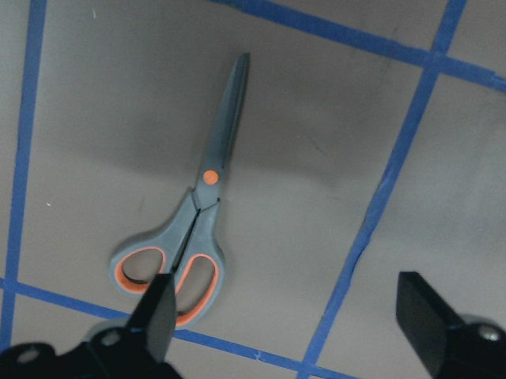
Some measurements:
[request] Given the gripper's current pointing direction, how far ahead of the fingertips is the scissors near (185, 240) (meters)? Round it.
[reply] 0.09 meters
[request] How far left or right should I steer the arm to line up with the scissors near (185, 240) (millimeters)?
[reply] left: 64 millimeters
